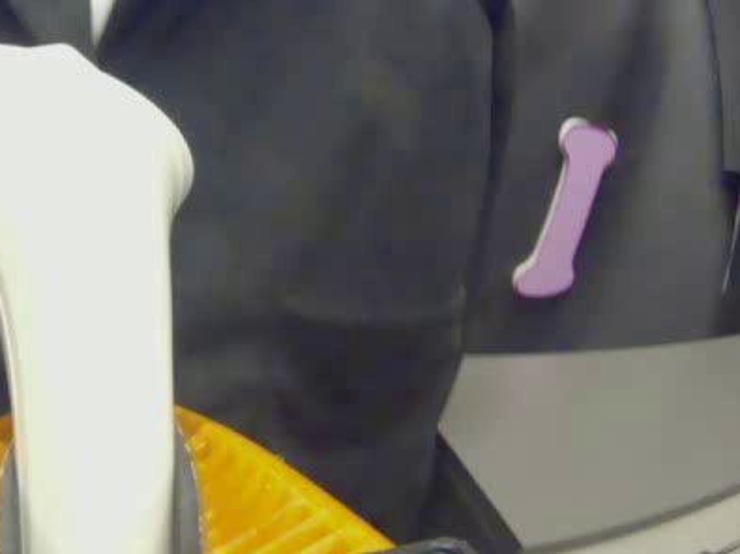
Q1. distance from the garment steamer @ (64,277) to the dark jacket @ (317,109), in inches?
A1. ~8.0 inches

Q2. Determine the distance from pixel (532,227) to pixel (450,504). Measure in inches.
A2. They're about 26.1 inches apart.

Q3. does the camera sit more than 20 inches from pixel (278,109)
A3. No

